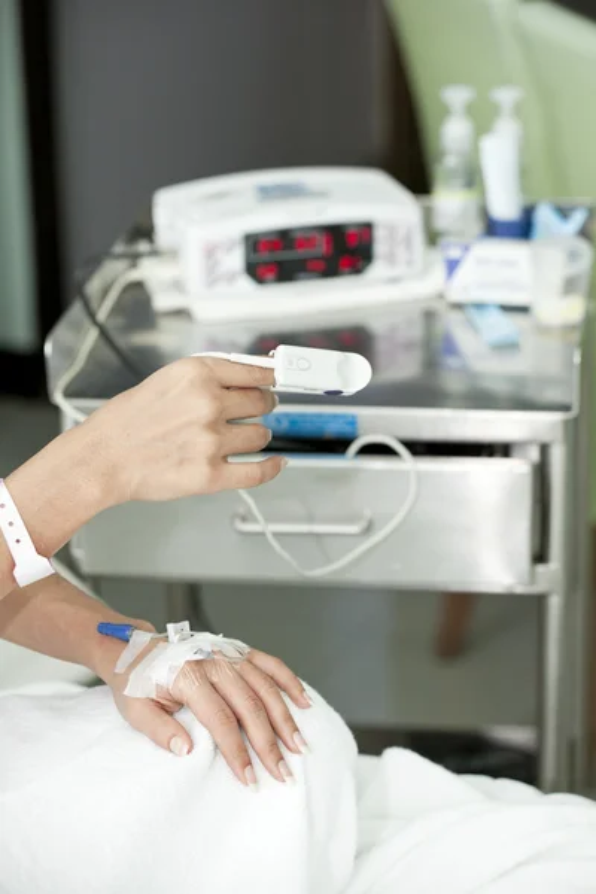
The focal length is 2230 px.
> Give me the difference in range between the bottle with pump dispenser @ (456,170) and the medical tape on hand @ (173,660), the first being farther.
0.63 m
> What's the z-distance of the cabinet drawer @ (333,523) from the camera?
1.70 m
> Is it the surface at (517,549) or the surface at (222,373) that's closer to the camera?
The surface at (222,373)
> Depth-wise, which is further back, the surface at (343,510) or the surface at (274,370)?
The surface at (343,510)
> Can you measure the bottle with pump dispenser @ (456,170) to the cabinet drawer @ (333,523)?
0.50 m
